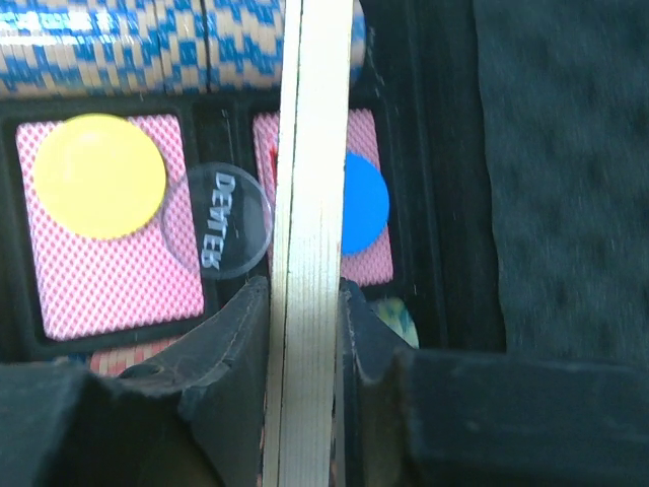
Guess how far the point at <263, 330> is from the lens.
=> Along the camera's viewing axis, the point at <263, 330> is 13 centimetres out.
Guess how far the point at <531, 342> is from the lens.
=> Along the camera's viewing axis, the point at <531, 342> is 21 centimetres out.
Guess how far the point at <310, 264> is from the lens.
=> Along the camera's viewing axis, the point at <310, 264> is 13 centimetres out.
